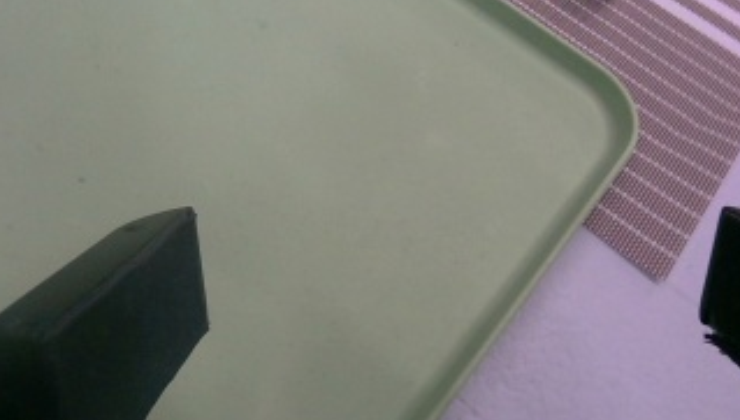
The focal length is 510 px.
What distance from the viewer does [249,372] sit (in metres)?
0.173

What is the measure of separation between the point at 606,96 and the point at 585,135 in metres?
0.023

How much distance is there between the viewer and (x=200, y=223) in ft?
0.639

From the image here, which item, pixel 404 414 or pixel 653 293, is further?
pixel 653 293

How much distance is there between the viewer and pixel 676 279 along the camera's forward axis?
0.650ft

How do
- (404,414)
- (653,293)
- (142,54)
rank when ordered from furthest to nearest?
(142,54), (653,293), (404,414)

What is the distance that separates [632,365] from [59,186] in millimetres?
225

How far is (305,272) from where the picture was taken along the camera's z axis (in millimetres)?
189

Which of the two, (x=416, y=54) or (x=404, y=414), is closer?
(x=404, y=414)

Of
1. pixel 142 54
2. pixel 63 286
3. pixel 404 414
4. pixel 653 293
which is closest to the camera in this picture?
pixel 63 286

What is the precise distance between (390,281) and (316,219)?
0.124ft

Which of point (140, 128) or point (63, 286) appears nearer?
point (63, 286)

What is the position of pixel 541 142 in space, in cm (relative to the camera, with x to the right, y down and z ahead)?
(7.6, -3.0, 21.9)

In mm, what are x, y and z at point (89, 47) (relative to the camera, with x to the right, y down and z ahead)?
(-122, -71, 226)

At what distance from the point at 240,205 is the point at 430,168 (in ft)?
0.255

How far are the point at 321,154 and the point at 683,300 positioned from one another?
15.8 cm

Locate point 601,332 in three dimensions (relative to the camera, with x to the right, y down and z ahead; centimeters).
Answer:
(8.8, 4.7, 18.7)

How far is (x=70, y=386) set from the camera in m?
0.060

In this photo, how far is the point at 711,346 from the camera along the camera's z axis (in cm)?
18.7

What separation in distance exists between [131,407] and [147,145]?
15.6cm

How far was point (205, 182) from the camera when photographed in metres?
0.202

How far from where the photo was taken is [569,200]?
0.207 meters

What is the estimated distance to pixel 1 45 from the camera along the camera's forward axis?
0.223 meters
